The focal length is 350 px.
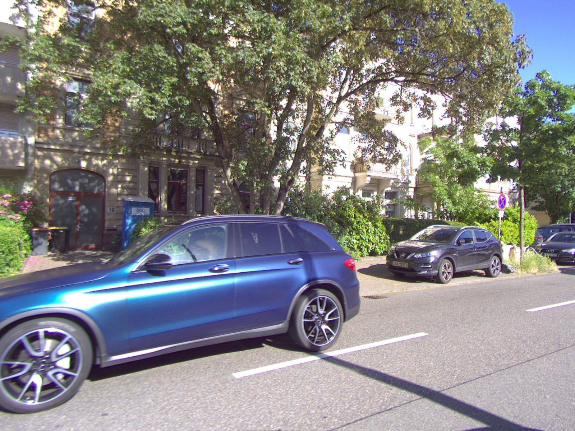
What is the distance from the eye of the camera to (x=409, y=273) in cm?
1154

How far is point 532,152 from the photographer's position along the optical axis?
488 inches

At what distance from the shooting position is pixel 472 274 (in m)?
11.6

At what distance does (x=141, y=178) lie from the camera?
16.4m

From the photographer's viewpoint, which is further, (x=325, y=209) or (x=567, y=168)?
(x=567, y=168)

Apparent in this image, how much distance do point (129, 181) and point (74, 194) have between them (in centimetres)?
250

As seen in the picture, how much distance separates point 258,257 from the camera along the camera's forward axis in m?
4.08

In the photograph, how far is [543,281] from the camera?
1011 centimetres

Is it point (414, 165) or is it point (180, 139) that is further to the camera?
point (414, 165)

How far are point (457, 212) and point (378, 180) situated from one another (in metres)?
5.26

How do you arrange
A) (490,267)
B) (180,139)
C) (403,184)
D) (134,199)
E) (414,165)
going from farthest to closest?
(414,165)
(403,184)
(180,139)
(134,199)
(490,267)

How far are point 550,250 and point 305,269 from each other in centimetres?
1603

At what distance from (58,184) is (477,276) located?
1746 cm

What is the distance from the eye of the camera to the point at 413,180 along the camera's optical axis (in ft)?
94.2

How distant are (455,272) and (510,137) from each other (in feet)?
18.7

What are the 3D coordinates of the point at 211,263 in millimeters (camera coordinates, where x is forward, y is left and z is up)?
(3617, 791, -471)

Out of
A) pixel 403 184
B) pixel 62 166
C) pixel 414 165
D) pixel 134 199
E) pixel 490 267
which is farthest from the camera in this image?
pixel 414 165

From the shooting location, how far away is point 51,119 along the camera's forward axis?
51.1 feet

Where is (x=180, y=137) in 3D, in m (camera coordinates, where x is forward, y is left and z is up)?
(17.52, 5.37, 3.76)

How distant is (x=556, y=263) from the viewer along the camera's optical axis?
15261 mm

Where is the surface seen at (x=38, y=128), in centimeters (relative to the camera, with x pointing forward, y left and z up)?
(1536, 1105, 371)

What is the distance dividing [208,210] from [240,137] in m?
5.07
